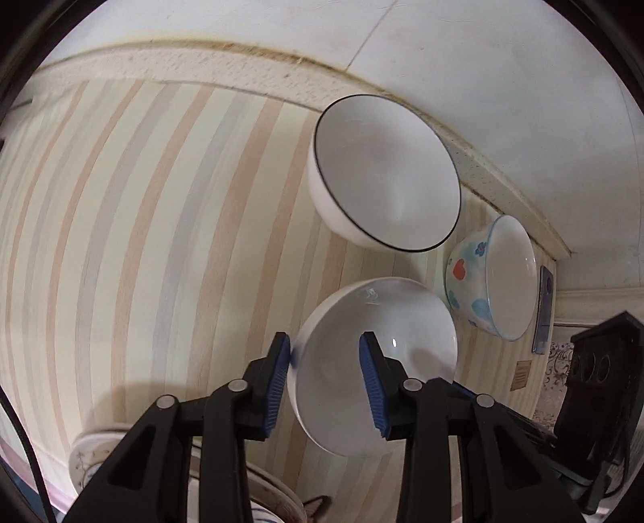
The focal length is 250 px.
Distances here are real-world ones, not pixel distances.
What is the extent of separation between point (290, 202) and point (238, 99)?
120 mm

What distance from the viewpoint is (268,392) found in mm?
72

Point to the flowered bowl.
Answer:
[471, 278]

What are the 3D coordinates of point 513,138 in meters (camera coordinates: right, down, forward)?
(0.213, -0.151, 0.191)

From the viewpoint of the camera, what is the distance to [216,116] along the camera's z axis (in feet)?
0.590

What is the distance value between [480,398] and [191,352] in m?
0.187

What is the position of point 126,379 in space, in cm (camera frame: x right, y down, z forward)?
(-16.5, 9.0, 14.0)

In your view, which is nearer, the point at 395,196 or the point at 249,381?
the point at 249,381

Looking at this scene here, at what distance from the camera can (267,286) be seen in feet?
0.623

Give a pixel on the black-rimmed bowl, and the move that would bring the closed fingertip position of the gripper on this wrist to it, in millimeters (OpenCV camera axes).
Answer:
[387, 173], offset (55, -122, 75)

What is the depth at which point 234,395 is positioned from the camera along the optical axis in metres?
0.067

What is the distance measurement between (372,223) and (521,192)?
265mm

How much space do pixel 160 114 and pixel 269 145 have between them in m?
0.116

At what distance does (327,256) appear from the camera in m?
0.211

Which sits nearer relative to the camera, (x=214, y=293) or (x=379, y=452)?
(x=379, y=452)

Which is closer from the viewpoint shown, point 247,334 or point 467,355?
point 247,334

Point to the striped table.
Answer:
(141,241)

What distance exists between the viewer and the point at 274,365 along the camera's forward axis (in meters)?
0.085

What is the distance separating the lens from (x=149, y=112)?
0.505ft

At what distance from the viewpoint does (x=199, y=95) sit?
0.564ft

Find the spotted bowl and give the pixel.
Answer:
(495, 278)
